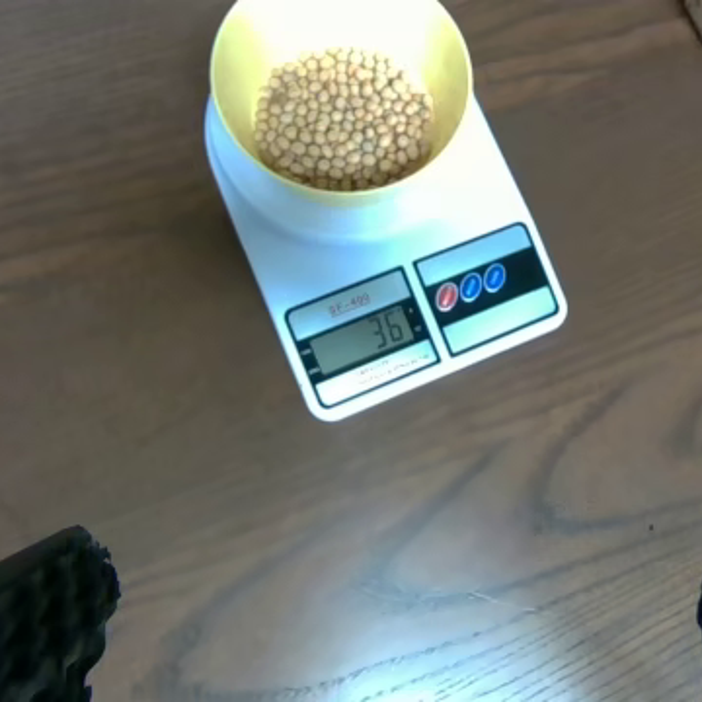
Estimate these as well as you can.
- side offset the white scale at column 406, row 281 (cm): left 0.4
- the display at column 363, row 340 left-right relation to gripper: left
- TCP to the display at column 363, row 340 along tool axis (cm): 22.8
